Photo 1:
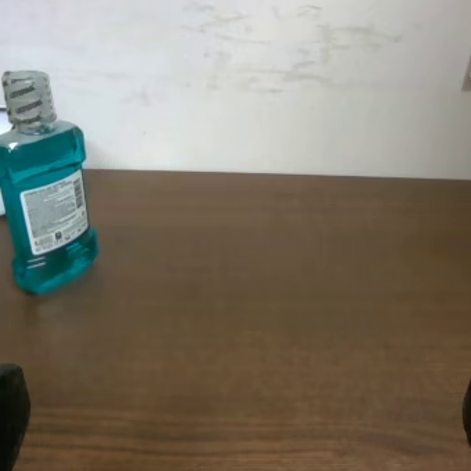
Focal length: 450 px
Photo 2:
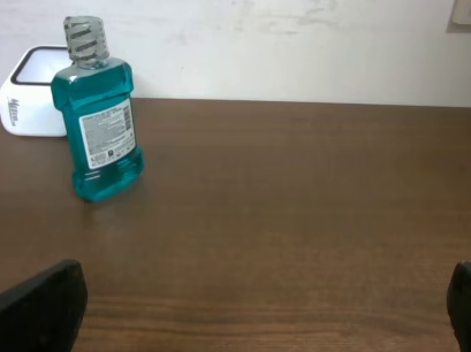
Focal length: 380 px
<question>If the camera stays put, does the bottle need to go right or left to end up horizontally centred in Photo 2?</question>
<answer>Right.</answer>
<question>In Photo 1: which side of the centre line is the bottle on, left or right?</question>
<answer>Left.</answer>
